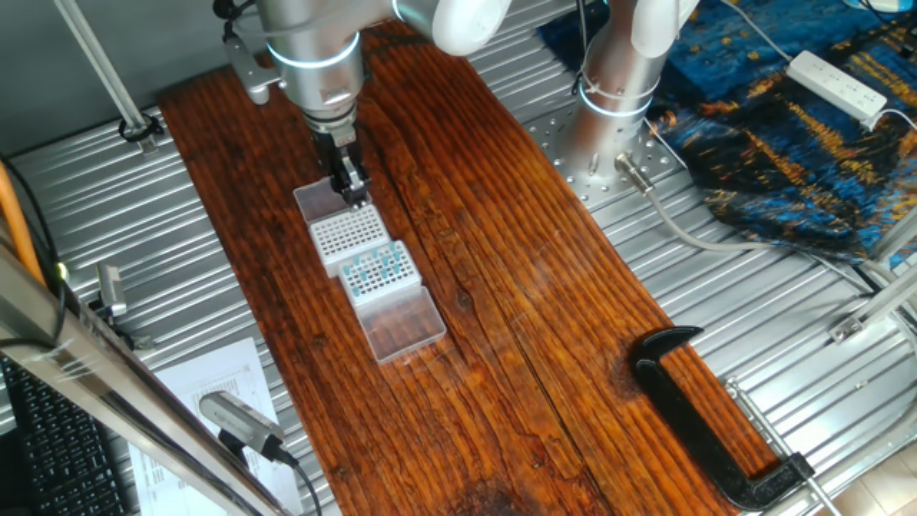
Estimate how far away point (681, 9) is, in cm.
93.7
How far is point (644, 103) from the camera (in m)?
1.106
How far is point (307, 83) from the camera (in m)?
0.732
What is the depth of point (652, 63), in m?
1.020
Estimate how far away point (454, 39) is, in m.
0.662
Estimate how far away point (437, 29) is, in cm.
65.6
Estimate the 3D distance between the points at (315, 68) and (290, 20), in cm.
6.6
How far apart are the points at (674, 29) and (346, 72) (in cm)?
51.7
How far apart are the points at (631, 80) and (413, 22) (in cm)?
48.4
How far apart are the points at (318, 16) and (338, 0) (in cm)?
2.5
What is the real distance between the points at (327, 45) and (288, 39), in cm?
3.9
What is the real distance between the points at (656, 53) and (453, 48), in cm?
46.0
